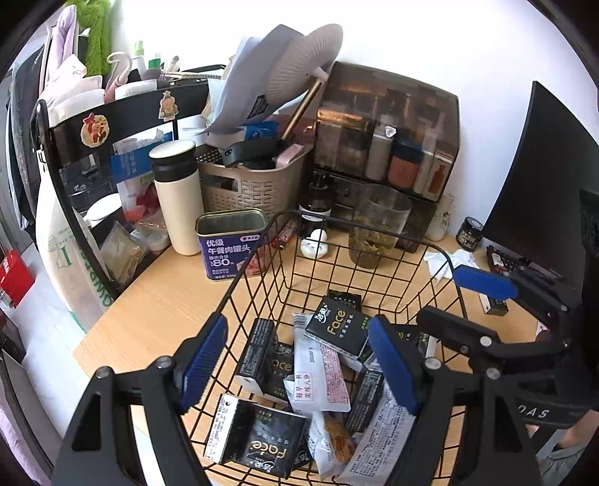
Prompt: Locate a blue meat tin with one point.
Response: (229, 245)

Prompt: Depth estimate for the smoky plastic organiser, please.
Response: 293 millimetres

Prompt: Point to the woven plastic tub.
Response: (254, 186)

Prompt: Find a light wooden worktop and give the pixel.
Response: (161, 306)

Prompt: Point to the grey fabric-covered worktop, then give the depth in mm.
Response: There isn't a grey fabric-covered worktop in this view.

Prompt: How far is pixel (303, 364) from me, looking through this camera?
Response: 199 millimetres

